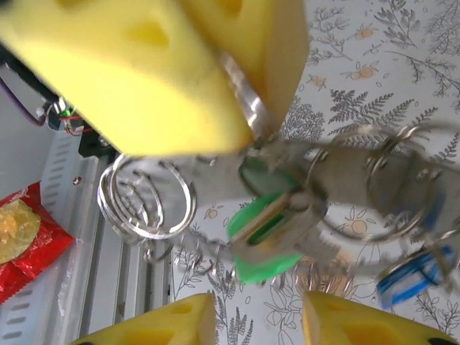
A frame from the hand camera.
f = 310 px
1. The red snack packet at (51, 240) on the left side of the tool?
Yes.
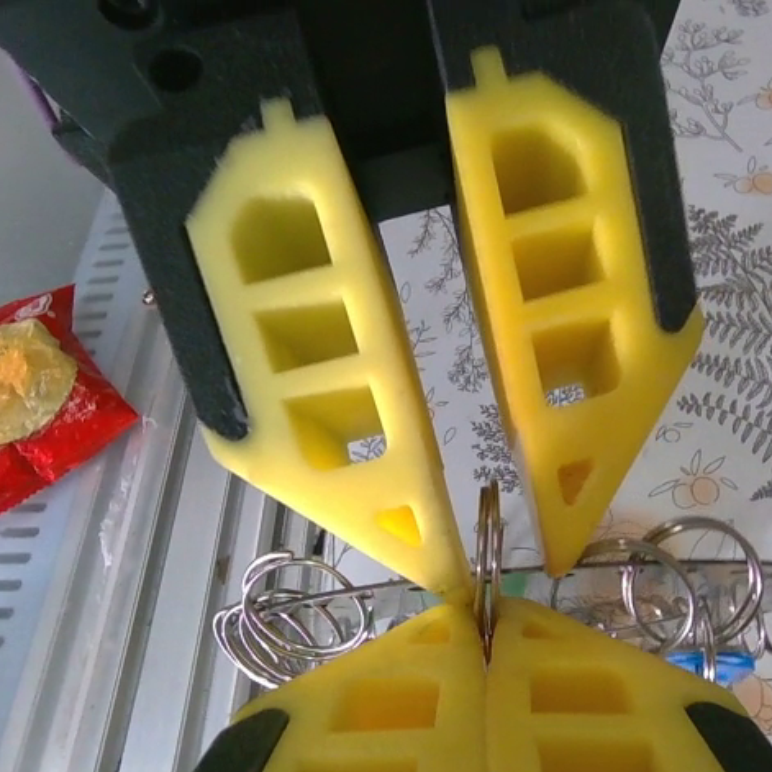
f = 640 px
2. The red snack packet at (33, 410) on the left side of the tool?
Yes.
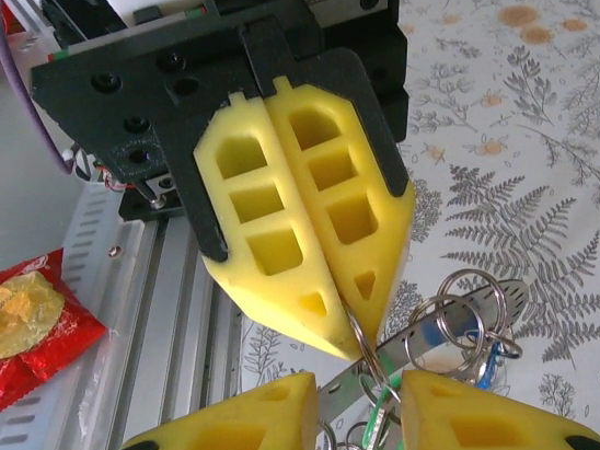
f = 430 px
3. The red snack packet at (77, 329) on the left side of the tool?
Yes.
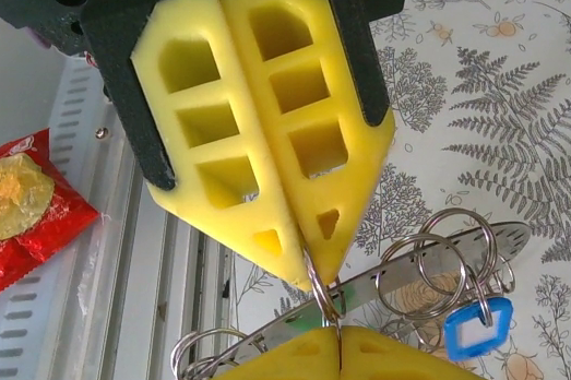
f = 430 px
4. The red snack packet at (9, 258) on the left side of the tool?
Yes.
